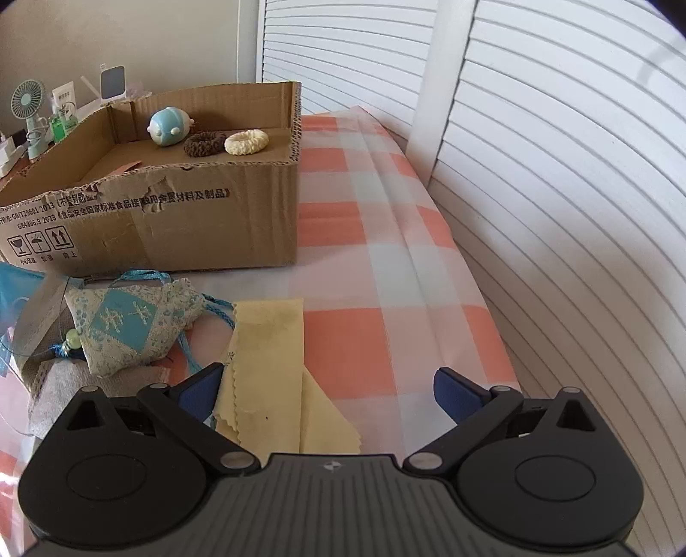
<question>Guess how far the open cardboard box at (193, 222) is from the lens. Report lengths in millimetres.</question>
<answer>About 168 millimetres.</answer>
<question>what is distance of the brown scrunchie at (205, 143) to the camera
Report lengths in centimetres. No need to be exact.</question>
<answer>That's 28 centimetres.</answer>
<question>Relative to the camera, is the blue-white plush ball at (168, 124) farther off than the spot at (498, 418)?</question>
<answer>Yes</answer>
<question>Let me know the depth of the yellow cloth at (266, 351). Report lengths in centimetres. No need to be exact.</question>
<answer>Its depth is about 13 centimetres.</answer>
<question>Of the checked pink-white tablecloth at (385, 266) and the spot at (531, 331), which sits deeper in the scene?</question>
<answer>The spot at (531, 331) is further.</answer>
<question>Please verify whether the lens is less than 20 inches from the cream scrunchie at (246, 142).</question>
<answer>Yes</answer>
